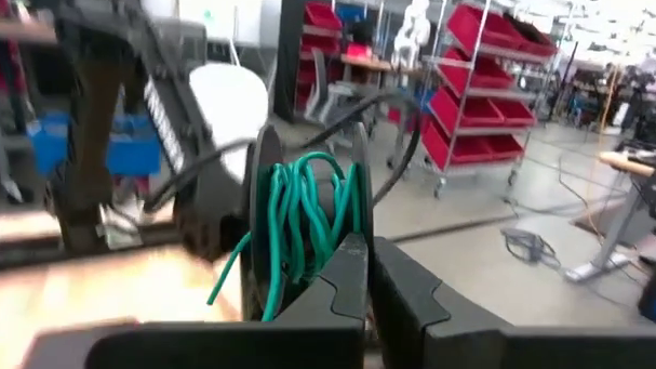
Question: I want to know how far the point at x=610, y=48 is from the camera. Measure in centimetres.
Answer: 423.8 cm

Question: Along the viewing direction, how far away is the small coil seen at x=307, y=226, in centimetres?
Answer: 12.5 cm

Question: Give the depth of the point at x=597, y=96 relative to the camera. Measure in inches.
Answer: 175.8 in

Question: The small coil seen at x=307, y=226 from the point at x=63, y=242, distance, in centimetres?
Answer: 60.8 cm

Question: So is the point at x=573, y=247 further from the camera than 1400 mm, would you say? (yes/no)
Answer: Yes

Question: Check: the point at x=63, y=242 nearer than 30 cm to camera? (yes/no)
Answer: No

